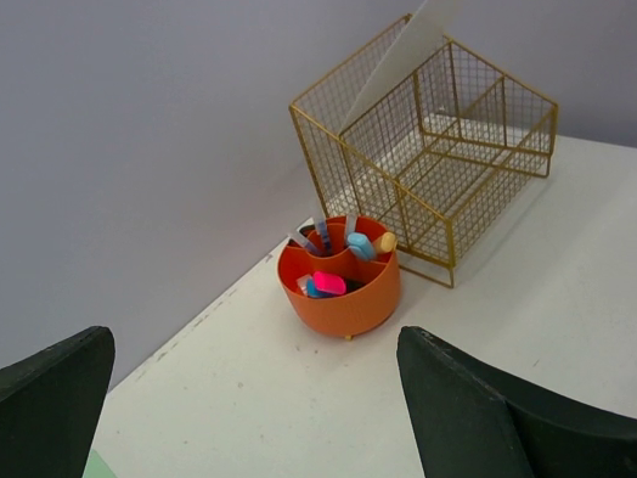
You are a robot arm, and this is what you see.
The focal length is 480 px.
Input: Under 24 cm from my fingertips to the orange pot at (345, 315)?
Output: No.
